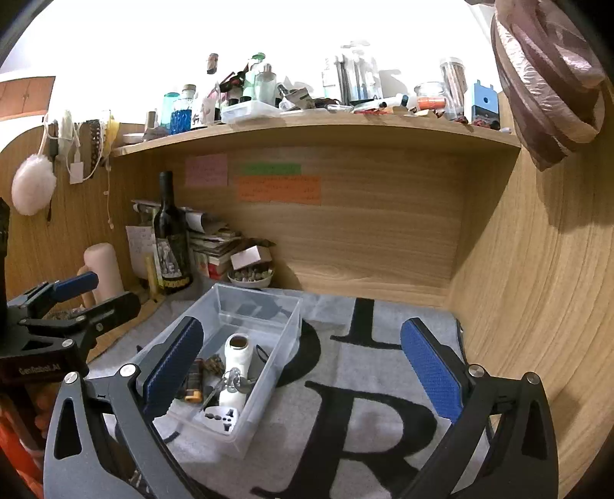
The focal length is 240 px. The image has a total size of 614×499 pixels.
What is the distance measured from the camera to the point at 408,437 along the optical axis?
196 millimetres

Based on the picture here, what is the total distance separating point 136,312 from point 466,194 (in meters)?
0.548

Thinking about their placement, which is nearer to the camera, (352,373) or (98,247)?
(352,373)

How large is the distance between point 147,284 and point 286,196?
0.436 metres

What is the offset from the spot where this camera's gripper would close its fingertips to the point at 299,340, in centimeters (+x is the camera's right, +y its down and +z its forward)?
(-0.3, 11.0, 25.8)

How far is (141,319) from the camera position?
0.409 metres

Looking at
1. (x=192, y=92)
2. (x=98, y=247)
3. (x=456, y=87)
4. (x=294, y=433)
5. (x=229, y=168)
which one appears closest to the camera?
(x=294, y=433)

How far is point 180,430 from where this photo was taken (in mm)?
187

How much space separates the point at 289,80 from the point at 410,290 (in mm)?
553

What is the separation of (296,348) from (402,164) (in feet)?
1.328

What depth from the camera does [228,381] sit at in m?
0.267

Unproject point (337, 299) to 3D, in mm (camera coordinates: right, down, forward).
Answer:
(79, 97, 501)

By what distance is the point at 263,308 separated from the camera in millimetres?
396

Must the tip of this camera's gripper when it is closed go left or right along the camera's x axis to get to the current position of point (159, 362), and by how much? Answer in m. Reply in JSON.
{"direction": "left", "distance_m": 0.052}

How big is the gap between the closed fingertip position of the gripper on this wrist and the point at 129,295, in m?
0.114

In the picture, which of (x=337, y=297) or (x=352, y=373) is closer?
(x=352, y=373)

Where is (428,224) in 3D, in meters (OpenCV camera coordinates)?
(0.273, -0.065, 0.449)

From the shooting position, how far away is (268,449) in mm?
194

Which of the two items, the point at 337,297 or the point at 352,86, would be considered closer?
the point at 352,86

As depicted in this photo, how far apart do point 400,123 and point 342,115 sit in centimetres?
7.0

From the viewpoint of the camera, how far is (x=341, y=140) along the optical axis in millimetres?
379

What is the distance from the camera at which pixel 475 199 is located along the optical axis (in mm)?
346

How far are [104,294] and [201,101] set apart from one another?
447mm

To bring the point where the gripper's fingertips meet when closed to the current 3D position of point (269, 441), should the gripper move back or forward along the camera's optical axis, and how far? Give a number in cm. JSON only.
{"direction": "forward", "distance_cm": 7.6}

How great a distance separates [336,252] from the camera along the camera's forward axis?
1.748 feet

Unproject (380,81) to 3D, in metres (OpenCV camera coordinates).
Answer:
(0.176, -0.378, 0.394)

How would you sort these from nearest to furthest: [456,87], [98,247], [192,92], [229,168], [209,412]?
[209,412], [456,87], [192,92], [98,247], [229,168]
